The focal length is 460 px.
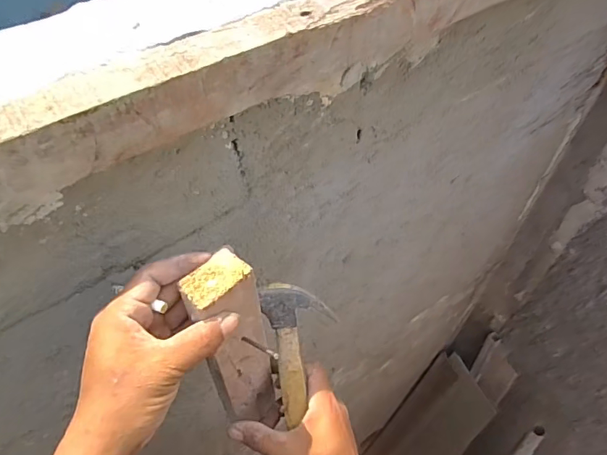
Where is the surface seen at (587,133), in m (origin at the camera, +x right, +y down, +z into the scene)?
(0.580, -0.193, 0.929)

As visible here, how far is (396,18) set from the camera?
385 mm

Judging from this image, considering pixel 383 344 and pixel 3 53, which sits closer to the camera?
pixel 3 53

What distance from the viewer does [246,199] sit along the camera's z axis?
1.625 ft

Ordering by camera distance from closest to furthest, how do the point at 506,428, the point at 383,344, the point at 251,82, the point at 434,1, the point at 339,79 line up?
1. the point at 251,82
2. the point at 434,1
3. the point at 339,79
4. the point at 383,344
5. the point at 506,428

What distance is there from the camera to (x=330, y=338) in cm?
98.5

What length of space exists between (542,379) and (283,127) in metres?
1.366

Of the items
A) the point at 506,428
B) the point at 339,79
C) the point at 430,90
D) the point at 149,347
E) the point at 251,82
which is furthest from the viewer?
the point at 506,428

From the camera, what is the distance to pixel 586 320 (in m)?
1.168

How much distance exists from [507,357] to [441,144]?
44.64 inches

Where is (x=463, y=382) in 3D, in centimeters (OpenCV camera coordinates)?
(60.5, 58.6, 173.1)

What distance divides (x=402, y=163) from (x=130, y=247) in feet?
1.202

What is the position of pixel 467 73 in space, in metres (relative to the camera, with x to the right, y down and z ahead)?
(0.201, -0.188, 0.561)

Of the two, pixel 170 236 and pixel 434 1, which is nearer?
pixel 434 1

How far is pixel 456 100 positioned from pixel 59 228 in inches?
18.87

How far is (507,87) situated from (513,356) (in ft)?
3.674

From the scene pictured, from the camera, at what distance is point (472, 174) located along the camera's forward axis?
2.644 feet

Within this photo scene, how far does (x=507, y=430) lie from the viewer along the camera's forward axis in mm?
1727

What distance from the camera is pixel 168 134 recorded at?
34.2cm

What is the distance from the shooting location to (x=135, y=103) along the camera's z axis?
1.011 feet

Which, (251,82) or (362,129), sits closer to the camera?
(251,82)

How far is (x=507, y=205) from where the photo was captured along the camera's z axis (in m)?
1.050

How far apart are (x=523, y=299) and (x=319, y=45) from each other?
123.9 centimetres
